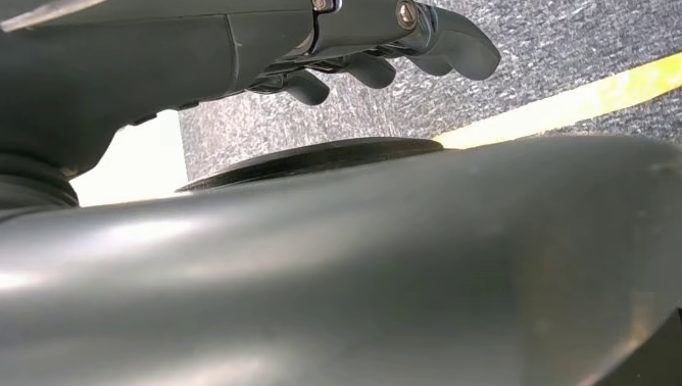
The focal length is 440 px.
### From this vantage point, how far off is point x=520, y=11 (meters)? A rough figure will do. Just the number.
0.67

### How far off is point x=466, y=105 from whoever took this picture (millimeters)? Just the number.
756

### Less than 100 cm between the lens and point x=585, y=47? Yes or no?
Yes

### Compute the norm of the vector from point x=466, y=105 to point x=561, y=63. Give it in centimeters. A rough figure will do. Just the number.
17

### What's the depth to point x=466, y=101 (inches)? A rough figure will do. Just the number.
30

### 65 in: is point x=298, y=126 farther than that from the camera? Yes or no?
No

